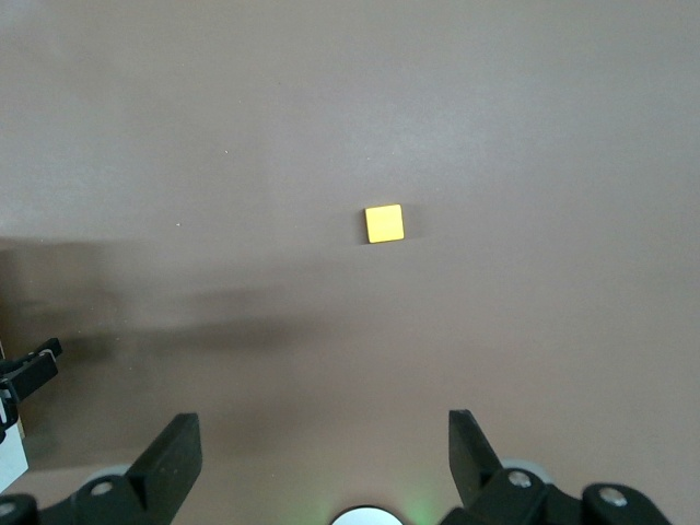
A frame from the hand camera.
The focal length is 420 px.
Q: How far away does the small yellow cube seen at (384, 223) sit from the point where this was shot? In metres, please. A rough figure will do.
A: 0.63 meters
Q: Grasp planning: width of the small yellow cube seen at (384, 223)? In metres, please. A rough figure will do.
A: 0.05 meters
